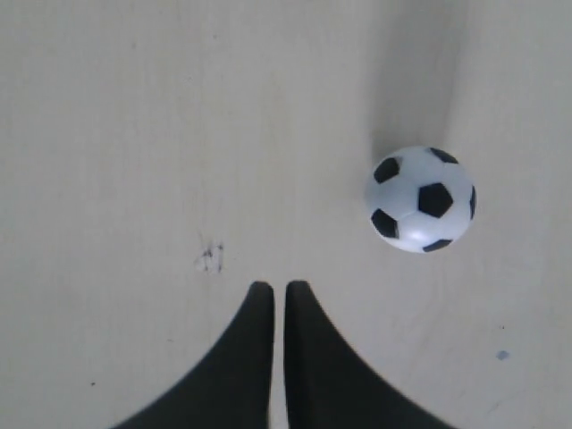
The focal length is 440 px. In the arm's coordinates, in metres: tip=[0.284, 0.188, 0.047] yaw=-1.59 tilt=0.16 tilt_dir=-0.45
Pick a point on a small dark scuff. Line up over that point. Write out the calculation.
Small dark scuff: pixel (210, 257)
Going straight down, the gripper lands at: (272, 251)
Error right in the picture ≈ -0.024 m
Error up in the picture ≈ -0.003 m
Picture right, in the arm's axes = (cos(yaw), sin(yaw)) = (cos(-1.59), sin(-1.59)) = (-0.019, -1.000)
Picture up, in the arm's axes = (-sin(yaw), cos(yaw)) = (1.000, -0.019)
Move = error right × picture right + error up × picture up = -0.024 × (-0.019, -1.000) + (-0.003) × (1.000, -0.019) = (-0.003, 0.024) m
New position = tip + move = (0.284, 0.188) + (-0.003, 0.024) = (0.281, 0.212) m
Distance to move = √((-0.003)² + 0.024²) = 0.024 m
Already lined up (within 0.02 m)? 0.024 ≥ 0.02, so no
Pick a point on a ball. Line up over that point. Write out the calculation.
Ball: pixel (420, 199)
Going straight down, the gripper lands at: (272, 251)
Error right in the picture ≈ 0.041 m
Error up in the picture ≈ 0.028 m
Picture right, in the arm's axes = (cos(yaw), sin(yaw)) = (cos(-1.59), sin(-1.59)) = (-0.019, -1.000)
Picture up, in the arm's axes = (-sin(yaw), cos(yaw)) = (1.000, -0.019)
Move = error right × picture right + error up × picture up = 0.041 × (-0.019, -1.000) + 0.028 × (1.000, -0.019) = (0.027, -0.042) m
New position = tip + move = (0.284, 0.188) + (0.027, -0.042) = (0.311, 0.146) m
Distance to move = √(0.027² + (-0.042)²) = 0.050 m
Already lined up (within 0.02 m)? 0.050 ≥ 0.02, so no
